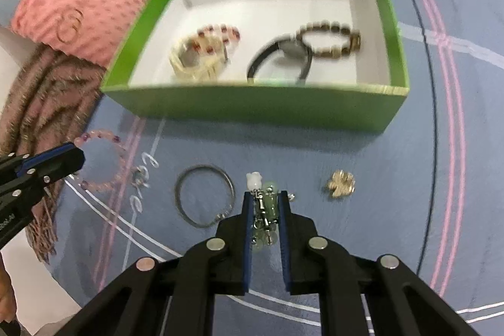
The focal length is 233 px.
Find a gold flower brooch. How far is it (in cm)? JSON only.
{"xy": [341, 189], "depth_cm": 17.5}
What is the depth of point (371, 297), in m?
0.062
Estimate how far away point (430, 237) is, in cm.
15.4
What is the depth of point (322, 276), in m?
0.066
